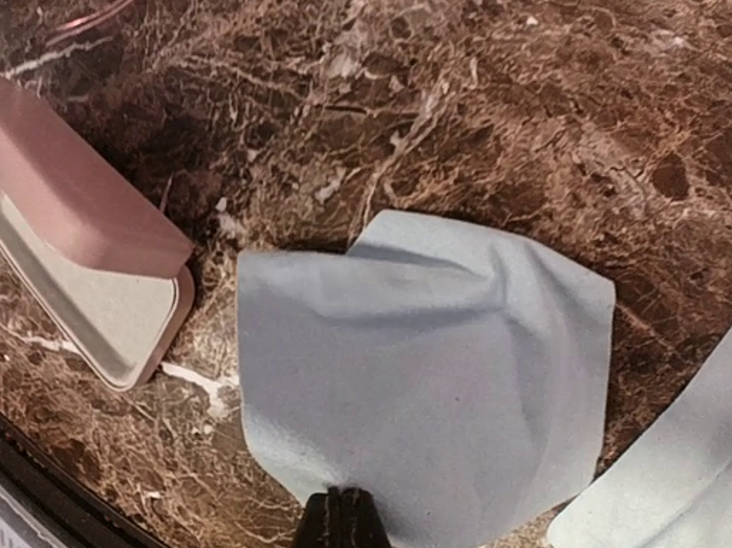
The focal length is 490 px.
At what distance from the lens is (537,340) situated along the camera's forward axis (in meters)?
0.149

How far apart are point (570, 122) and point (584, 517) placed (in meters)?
0.149

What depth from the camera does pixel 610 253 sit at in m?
0.160

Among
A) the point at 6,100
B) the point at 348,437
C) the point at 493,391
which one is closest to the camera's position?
the point at 348,437

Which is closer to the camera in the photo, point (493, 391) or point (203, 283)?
point (493, 391)

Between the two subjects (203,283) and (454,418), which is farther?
(203,283)

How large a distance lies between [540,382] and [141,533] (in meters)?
0.215

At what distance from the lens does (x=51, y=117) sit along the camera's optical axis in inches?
7.49

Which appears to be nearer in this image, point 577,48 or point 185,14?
point 577,48

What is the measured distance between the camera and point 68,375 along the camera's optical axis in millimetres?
226

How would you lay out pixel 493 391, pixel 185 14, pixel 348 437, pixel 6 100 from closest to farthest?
1. pixel 348 437
2. pixel 493 391
3. pixel 6 100
4. pixel 185 14

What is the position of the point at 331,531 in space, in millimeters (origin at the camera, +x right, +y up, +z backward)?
(-5, -44, -76)

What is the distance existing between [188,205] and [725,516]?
10.45 inches

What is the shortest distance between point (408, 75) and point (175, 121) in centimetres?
10.8

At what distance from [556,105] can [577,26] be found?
0.035m

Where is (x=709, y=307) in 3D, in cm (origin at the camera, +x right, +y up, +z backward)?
(12.7, -1.3, -15.0)

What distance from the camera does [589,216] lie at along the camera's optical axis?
0.162 metres

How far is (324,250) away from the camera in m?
0.186

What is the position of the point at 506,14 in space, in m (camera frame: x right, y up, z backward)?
(0.056, 0.100, -0.166)

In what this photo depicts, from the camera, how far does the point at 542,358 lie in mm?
147

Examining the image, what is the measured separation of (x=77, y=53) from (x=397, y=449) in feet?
0.864

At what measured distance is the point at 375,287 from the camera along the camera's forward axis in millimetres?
159

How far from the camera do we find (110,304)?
8.39 inches
